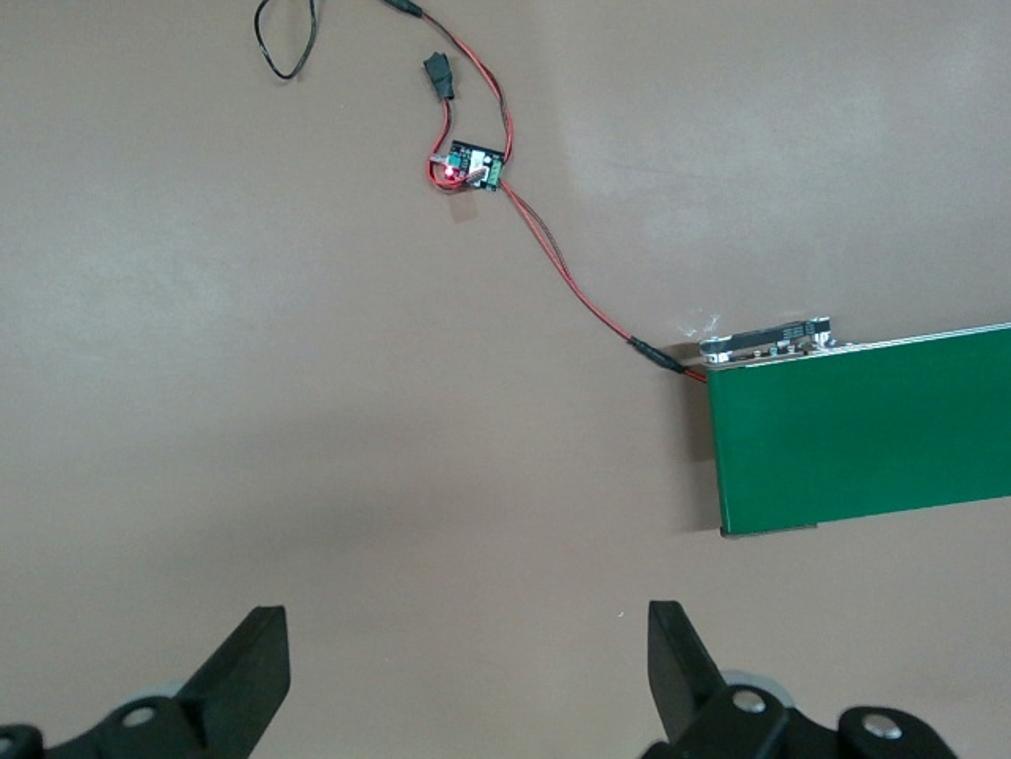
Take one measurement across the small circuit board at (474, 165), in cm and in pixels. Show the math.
Real size ~ 5.1 cm
Opposite edges: (444, 158), (499, 172)
Size in pixels = sqrt((499 - 444)**2 + (172 - 158)**2) = 57 px
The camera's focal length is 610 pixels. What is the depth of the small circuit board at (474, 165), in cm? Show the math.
Depth = focal length * real size / size in pixels = 610 * 5.1 / 57 = 54.6 cm
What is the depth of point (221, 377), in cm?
59.9
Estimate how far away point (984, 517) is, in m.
0.605
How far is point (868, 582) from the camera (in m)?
0.618
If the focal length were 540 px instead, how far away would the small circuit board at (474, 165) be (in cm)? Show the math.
Depth = focal length * real size / size in pixels = 540 * 5.1 / 57 = 48.3 cm
